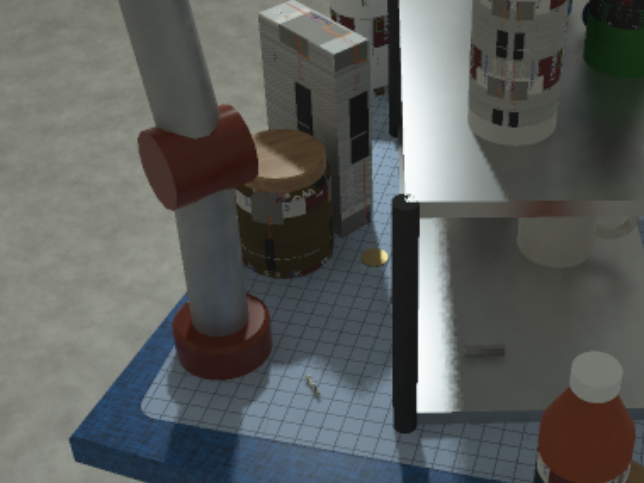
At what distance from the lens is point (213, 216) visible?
81.3cm

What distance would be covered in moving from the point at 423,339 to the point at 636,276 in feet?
0.655

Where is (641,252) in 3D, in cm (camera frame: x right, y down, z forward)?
(28.1, 0.9, 97.2)

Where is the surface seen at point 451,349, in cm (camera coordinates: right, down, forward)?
(10.2, 8.5, 88.9)

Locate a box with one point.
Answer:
(323, 99)

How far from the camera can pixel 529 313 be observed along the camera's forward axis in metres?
0.917

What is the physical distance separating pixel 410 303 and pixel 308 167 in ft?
0.688

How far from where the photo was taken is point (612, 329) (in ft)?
2.945

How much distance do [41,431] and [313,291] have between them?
0.961 metres

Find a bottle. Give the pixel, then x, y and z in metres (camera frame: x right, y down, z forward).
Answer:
(519, 12), at (0.123, -0.143, 0.701)

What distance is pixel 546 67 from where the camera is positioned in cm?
72.9

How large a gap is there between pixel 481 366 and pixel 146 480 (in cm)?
26.4

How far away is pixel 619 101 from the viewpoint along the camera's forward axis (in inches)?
31.60

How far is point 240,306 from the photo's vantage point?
0.876 meters

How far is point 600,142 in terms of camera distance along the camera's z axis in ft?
2.502

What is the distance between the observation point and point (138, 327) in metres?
1.974
